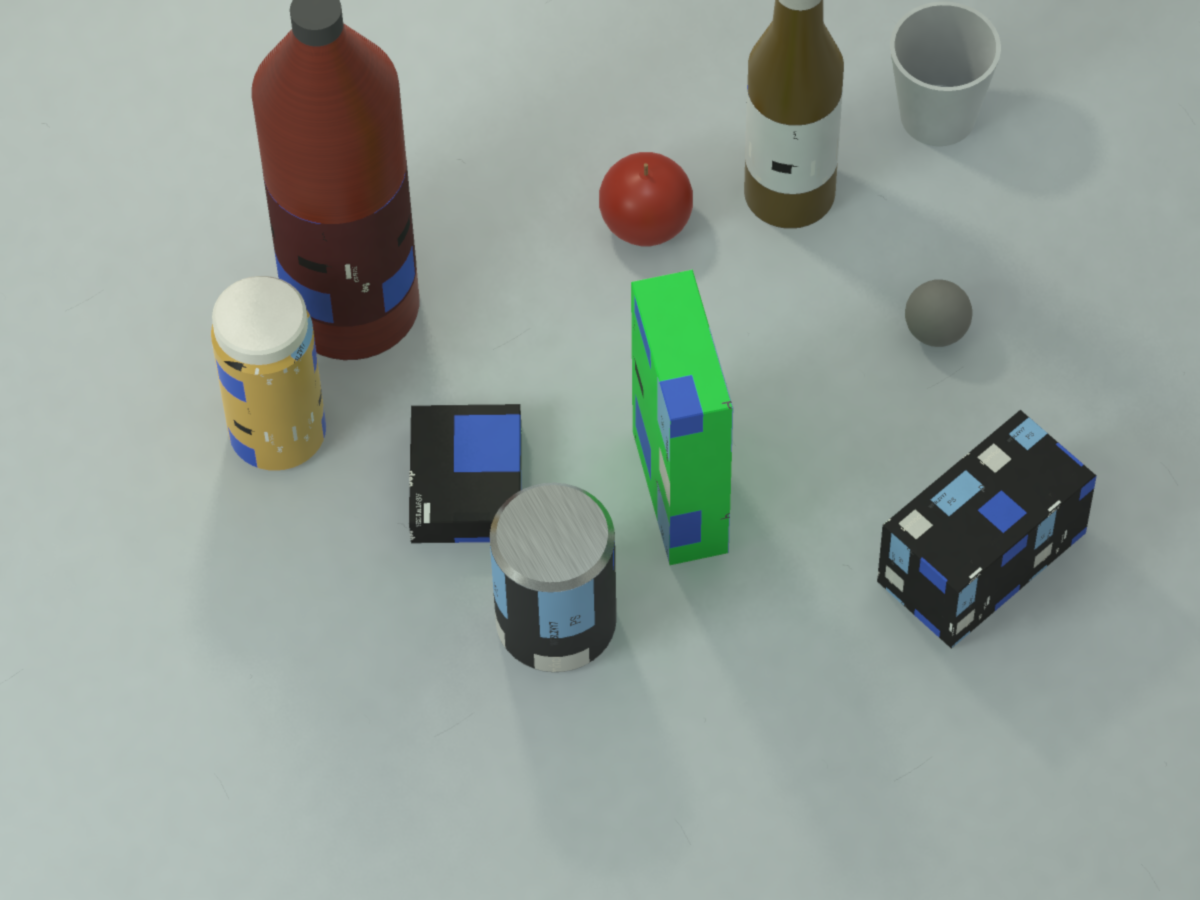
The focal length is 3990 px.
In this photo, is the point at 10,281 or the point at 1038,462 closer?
the point at 1038,462

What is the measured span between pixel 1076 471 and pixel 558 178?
0.421 meters

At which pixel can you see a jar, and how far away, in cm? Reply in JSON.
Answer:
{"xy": [268, 373], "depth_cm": 239.7}

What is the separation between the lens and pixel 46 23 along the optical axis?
2683mm

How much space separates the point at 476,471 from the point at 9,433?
302mm

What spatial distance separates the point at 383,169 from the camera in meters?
2.386

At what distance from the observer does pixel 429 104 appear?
264.5cm

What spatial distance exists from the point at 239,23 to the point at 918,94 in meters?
0.466

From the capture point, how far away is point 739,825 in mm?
2372

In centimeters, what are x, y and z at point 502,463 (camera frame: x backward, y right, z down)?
(-247.1, -6.0, 0.8)

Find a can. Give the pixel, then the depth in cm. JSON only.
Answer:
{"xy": [554, 576], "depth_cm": 233.4}

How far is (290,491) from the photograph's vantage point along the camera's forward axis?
2494 millimetres

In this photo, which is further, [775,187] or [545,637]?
[775,187]

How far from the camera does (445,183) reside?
2.612 meters

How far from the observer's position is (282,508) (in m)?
2.487

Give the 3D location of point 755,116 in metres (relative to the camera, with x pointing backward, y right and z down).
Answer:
(-2.506, 0.098, -0.210)

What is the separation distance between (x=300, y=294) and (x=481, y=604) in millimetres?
222

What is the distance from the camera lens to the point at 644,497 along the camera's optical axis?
2.488 meters
